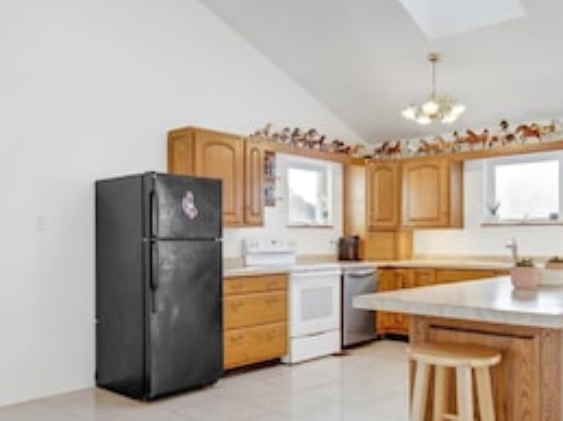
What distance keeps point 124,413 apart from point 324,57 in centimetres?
381

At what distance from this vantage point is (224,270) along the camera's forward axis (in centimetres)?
487

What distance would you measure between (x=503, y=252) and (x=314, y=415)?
3481mm

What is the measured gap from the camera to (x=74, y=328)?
166 inches

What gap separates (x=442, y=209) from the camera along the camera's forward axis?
6422 millimetres

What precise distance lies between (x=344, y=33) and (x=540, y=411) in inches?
155

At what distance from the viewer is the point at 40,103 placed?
4136 mm

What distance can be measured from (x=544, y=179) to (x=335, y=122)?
90.6 inches

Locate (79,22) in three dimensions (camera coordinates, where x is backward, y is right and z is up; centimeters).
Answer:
(-440, -154, 140)

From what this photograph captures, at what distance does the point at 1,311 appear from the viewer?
3830 millimetres

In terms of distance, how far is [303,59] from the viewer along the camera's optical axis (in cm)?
593

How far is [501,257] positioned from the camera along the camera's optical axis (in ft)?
20.7

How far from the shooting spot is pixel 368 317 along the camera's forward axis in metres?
6.17

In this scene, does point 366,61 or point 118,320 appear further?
point 366,61

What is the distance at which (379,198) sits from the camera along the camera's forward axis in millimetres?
6867

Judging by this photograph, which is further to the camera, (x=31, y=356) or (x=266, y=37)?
(x=266, y=37)

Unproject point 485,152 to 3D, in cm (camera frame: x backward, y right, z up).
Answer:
(-626, 211, 57)

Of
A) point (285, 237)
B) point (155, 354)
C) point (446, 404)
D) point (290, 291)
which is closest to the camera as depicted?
point (446, 404)

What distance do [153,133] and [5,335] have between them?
2012 millimetres

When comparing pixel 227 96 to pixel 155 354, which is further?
pixel 227 96

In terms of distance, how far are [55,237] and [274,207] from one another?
2.56 metres

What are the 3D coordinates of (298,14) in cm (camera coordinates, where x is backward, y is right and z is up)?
(-526, 13, 171)

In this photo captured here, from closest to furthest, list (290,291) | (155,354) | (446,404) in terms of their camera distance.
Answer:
(446,404)
(155,354)
(290,291)
